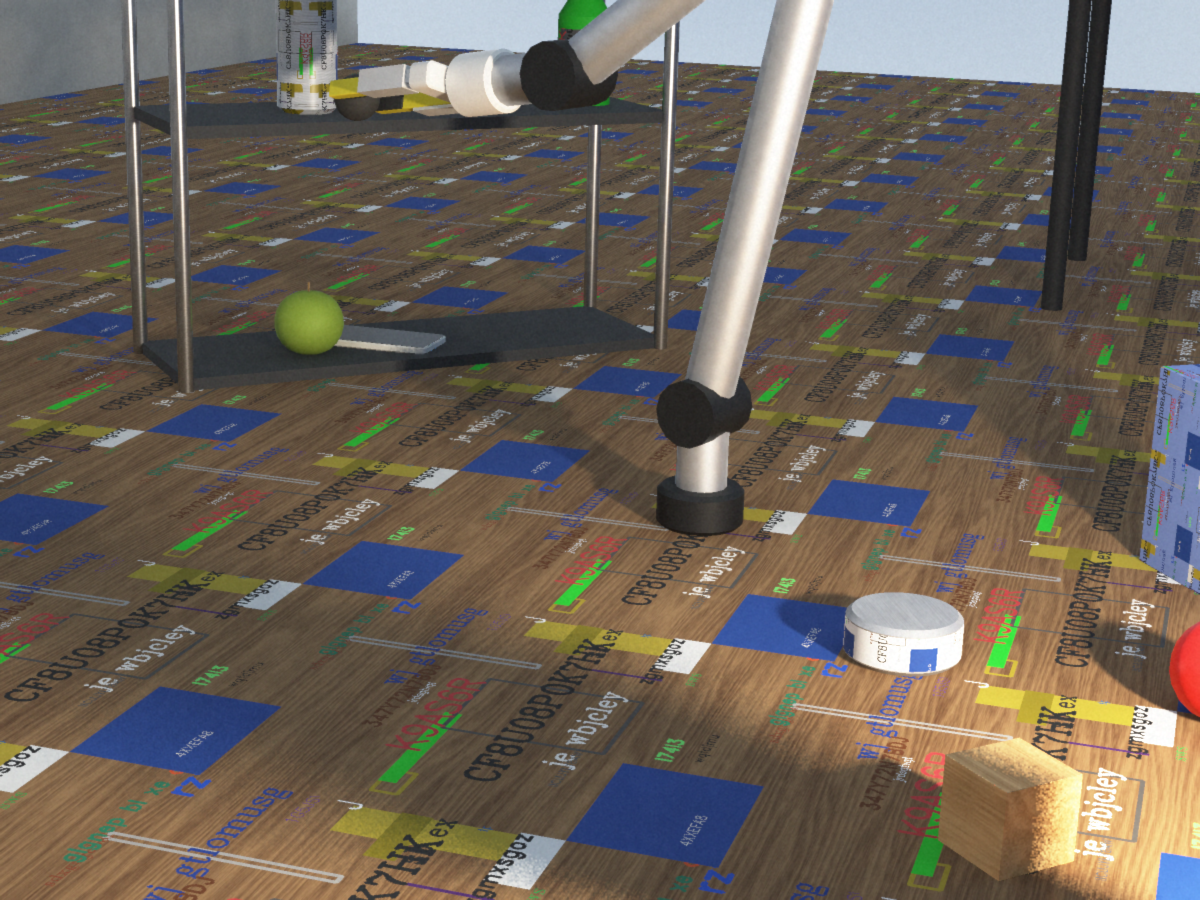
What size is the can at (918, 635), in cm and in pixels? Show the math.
Actual span ≈ 8.4 cm
Opposite edges: (844, 629), (962, 639)
Apparent span = √((962 - 844)² + (639 - 629)²) = 118 px
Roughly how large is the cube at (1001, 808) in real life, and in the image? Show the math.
Actual span ≈ 7.7 cm
Opposite edges: (941, 803), (1077, 815)
Apparent span = √((1077 - 941)² + (815 - 803)²) = 137 px
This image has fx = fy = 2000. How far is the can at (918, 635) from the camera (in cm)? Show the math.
Distance from the camera = focal length · actual span / apparent span = 2000 · 8.4 / 118 = 142.4 cm
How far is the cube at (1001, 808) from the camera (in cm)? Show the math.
Distance from the camera = focal length · actual span / apparent span = 2000 · 7.7 / 137 = 112.4 cm
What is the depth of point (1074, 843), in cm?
115.7
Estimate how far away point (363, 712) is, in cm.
133.3
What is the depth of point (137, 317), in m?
2.251
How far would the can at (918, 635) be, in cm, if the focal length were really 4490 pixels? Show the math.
Distance from the camera = focal length · actual span / apparent span = 4490 · 8.4 / 118 = 319.6 cm
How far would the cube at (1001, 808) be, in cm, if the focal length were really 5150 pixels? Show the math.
Distance from the camera = focal length · actual span / apparent span = 5150 · 7.7 / 137 = 289.5 cm
